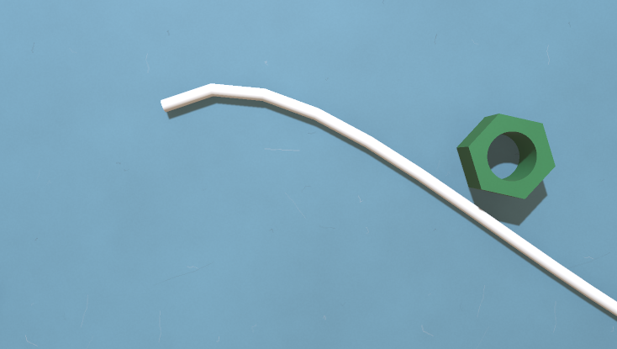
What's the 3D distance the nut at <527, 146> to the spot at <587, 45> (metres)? 0.056 metres
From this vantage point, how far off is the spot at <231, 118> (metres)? The spot at <231, 118> sits about 0.221 metres away.
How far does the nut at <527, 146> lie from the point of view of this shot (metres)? The camera is 0.211 metres from the nut at <527, 146>.
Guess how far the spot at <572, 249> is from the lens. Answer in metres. It's 0.223 metres away.
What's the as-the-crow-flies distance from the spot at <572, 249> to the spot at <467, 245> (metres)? I'd say 0.047 metres.
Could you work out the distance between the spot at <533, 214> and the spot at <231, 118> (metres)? My estimate is 0.142 metres.
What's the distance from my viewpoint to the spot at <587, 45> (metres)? 0.220 metres or so.
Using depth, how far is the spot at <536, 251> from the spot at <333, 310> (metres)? That's roughly 0.093 metres.
